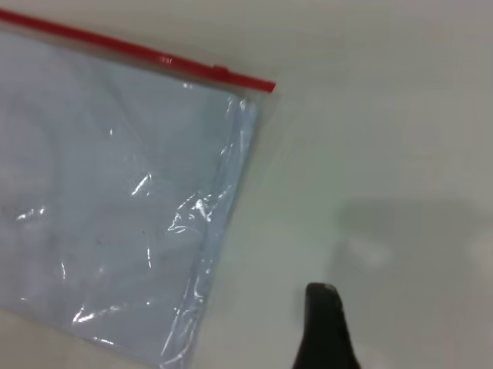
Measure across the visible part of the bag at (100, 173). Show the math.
Actual size ~ 23.4 cm
Edge pixels: (55, 328), (138, 46)
Apparent size = sqrt((138 - 55)**2 + (328 - 46)**2) = 294 px
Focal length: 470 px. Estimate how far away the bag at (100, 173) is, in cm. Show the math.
Distance = focal length * actual size / apparent size = 470 * 23.4 / 294 = 37.4 cm
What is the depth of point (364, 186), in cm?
34.4
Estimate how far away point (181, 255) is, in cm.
36.0
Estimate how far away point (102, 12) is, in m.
0.40
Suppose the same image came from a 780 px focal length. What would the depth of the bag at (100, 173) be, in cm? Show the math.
Distance = focal length * actual size / apparent size = 780 * 23.4 / 294 = 62.1 cm
